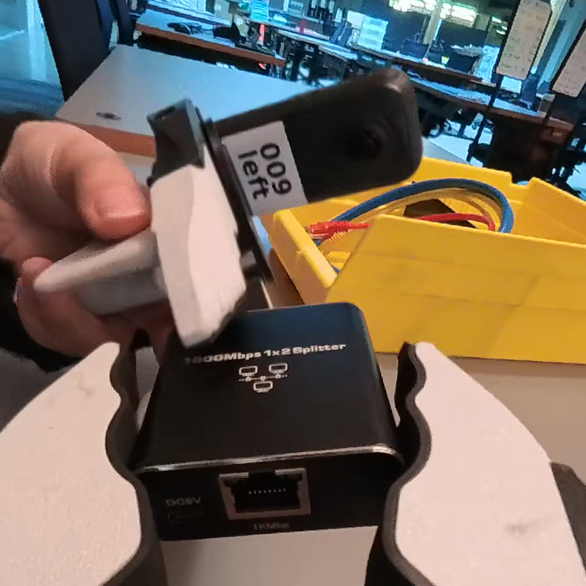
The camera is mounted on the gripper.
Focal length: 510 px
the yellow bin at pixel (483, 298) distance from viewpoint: 36.7 cm
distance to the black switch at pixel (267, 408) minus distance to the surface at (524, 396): -27.1 cm
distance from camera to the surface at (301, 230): 41.9 cm
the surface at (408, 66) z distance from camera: 448.5 cm
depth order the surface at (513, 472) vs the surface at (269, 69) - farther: The surface at (269, 69)
